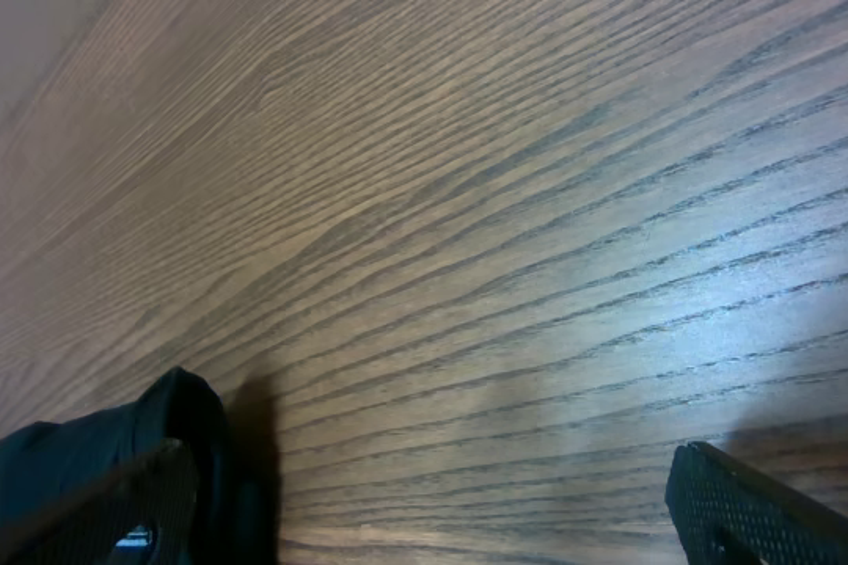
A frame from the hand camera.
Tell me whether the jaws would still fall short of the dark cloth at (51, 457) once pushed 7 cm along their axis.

yes

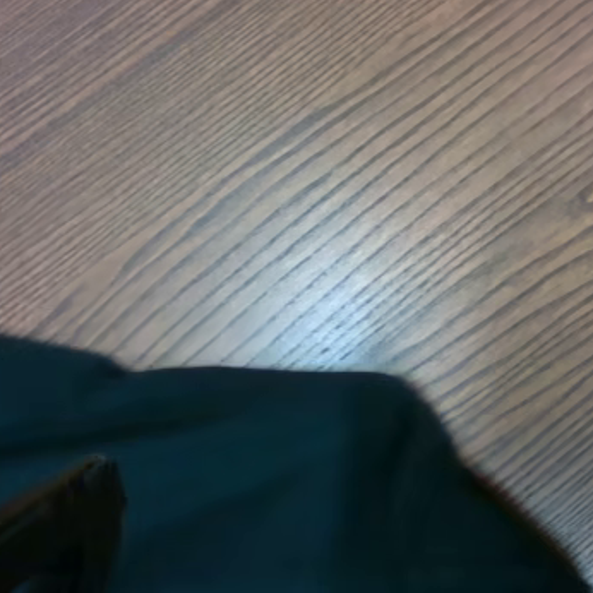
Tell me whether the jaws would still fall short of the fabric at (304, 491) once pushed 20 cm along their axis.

no

